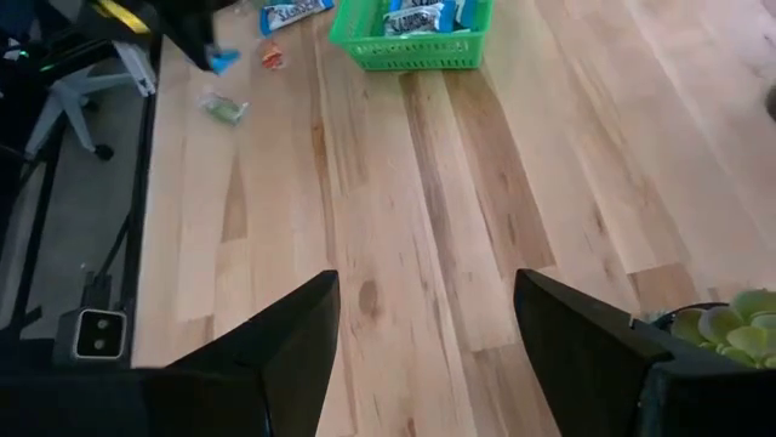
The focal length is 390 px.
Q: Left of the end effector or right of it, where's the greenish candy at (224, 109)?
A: left
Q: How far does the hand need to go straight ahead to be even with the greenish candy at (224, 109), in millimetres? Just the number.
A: 376
